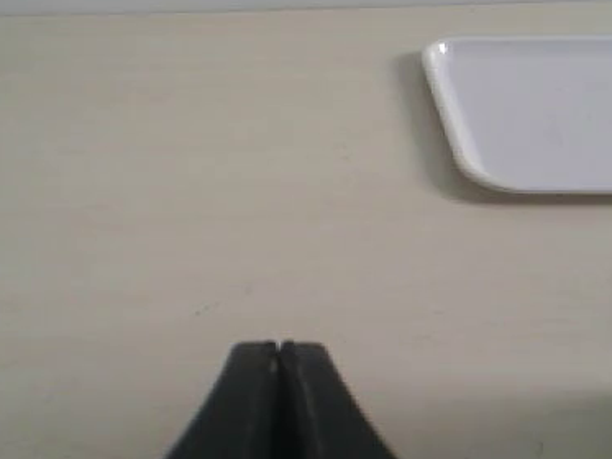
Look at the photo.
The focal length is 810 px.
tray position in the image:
(543,109)
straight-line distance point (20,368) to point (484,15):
47.1 centimeters.
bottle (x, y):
No bottle in view.
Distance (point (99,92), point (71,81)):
2.8 centimeters.
